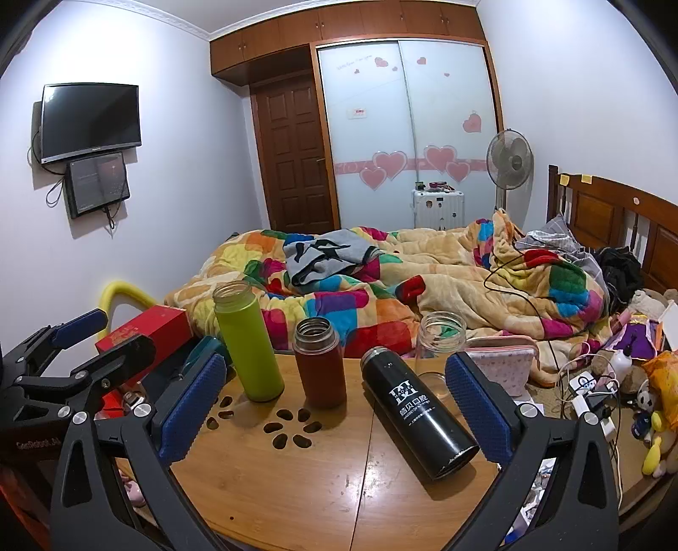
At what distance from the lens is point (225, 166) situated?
7.328 ft

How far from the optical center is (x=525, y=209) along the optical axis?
1.573 meters

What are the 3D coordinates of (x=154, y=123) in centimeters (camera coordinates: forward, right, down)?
(125.3, -123.6, -109.1)

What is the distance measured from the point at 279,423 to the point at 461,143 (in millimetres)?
2301

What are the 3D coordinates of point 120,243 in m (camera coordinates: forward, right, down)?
(1.134, -1.221, -0.221)

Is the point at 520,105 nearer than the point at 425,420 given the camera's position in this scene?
No

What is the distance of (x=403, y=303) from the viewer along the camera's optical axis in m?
0.721

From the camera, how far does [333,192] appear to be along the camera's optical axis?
2168 mm

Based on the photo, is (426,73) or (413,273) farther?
(426,73)

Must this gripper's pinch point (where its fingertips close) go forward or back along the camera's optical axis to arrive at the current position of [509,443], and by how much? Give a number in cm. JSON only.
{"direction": "back", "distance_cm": 7.2}

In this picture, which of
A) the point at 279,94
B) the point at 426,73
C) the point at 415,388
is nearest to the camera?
the point at 415,388

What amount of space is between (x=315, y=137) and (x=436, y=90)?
1.378 m

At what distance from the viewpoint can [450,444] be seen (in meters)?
0.205

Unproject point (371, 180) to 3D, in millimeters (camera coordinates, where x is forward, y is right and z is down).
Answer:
(2098, 331, -858)

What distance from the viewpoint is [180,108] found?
1471mm

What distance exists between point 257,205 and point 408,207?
175.3 centimetres

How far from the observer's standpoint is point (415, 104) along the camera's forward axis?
1.725 meters

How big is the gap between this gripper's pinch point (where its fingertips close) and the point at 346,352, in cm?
50.8

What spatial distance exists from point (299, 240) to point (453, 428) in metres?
1.073

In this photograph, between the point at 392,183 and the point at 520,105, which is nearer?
the point at 520,105

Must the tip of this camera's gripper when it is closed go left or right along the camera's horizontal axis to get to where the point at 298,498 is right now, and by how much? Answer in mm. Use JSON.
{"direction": "left", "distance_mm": 40}

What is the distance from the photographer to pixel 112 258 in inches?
42.12

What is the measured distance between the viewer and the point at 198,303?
70.9 centimetres

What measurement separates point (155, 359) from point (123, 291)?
912mm

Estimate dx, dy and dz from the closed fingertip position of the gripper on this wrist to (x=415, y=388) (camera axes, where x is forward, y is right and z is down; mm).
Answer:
(154, 98, 91)

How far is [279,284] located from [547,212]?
1637 millimetres

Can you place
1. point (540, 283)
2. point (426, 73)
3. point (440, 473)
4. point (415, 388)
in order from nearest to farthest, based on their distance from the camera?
point (440, 473) < point (415, 388) < point (540, 283) < point (426, 73)
